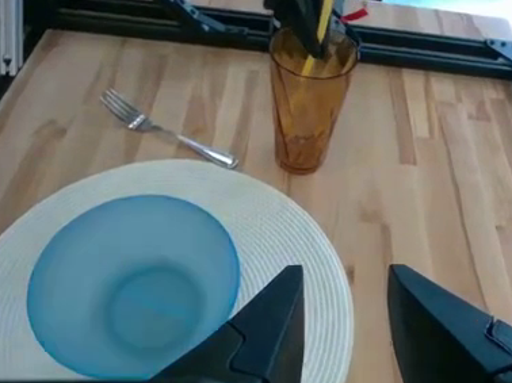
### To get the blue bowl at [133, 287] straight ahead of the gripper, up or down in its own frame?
The gripper should go down.

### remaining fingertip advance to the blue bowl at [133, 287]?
That'd be 11.2in.

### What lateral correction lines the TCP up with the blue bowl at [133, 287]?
Best guess: 7.5in left.

